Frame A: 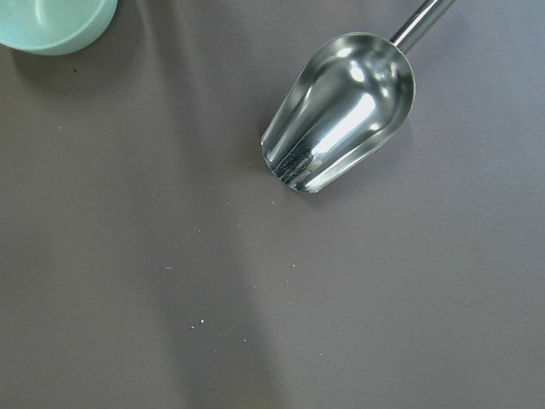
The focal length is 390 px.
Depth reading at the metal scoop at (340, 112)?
0.346 meters
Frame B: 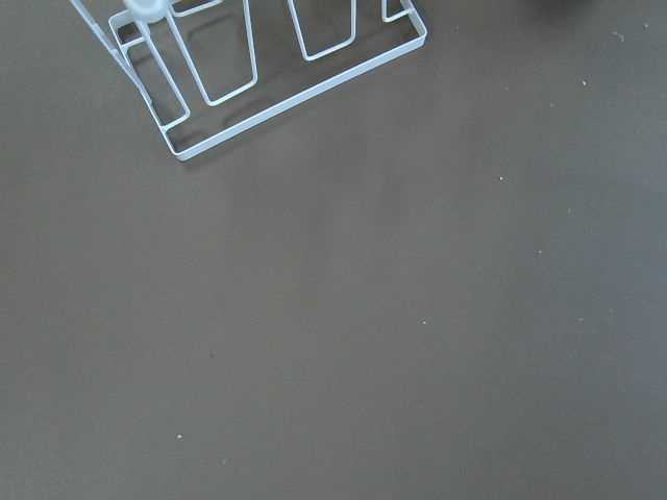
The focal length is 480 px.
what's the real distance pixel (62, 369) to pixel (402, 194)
0.293 meters
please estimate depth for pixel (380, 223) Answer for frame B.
0.384 meters
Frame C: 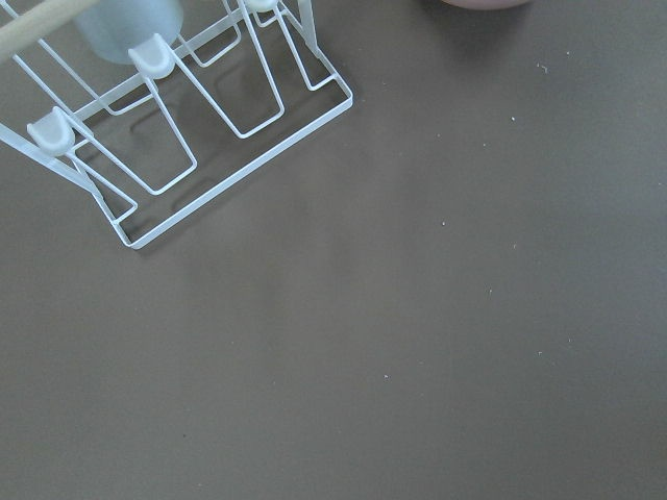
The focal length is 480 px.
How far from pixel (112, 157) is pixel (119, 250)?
0.100 meters
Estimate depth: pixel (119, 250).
0.406 meters
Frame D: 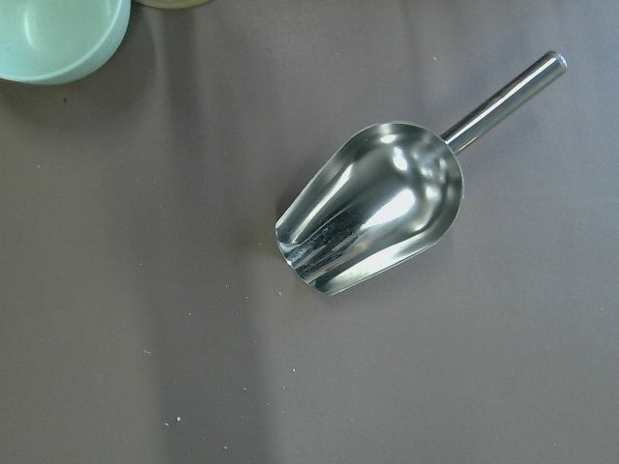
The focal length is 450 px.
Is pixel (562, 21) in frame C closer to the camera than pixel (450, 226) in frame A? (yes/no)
no
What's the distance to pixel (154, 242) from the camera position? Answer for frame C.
0.406 meters
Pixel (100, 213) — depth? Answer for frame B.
0.380 meters
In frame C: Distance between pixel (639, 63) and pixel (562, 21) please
0.075 meters
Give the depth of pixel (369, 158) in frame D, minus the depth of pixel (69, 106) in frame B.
-0.063 meters
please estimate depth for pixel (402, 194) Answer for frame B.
0.387 meters
